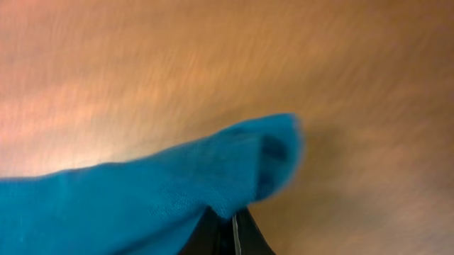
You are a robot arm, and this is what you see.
Query: Along the approach direction, how far is the blue knit at x=106, y=208 past the fingertips (cm)?
Result: ~4.6 centimeters
Query: what's the side-to-side gap from the fingers to the blue knit at x=106, y=208
Give it in cm.
Result: left: 8.0 centimeters
